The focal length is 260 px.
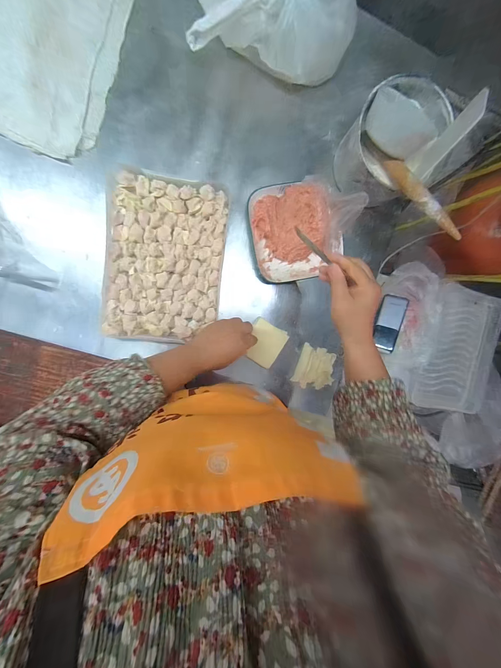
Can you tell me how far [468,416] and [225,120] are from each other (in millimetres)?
943

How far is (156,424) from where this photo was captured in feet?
0.823

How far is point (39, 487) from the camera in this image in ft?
0.655

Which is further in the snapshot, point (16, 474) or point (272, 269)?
point (272, 269)

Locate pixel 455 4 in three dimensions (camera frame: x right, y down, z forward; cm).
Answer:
(38.4, -61.6, 48.6)

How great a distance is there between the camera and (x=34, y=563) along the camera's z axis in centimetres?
14.7

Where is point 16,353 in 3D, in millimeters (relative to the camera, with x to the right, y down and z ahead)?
(-1105, 90, 1227)

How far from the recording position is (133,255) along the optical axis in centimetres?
48.3

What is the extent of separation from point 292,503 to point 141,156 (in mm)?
586

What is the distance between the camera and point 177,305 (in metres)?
0.504

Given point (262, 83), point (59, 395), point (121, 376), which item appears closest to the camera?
point (59, 395)

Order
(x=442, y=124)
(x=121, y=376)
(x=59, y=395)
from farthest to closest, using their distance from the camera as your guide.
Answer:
1. (x=442, y=124)
2. (x=121, y=376)
3. (x=59, y=395)

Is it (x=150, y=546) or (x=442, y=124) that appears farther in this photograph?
(x=442, y=124)

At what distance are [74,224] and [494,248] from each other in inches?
41.73

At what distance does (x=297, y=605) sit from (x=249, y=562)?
3.5cm

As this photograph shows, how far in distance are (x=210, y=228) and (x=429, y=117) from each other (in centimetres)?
42.7

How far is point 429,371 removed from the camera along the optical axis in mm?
642

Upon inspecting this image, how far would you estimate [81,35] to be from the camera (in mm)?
430

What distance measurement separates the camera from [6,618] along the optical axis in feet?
0.408

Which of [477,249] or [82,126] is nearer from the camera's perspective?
[82,126]

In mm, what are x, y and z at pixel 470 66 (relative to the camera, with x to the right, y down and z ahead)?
(474, -577, 560)

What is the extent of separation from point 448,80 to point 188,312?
2.565 ft

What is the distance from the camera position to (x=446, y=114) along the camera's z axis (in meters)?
0.433
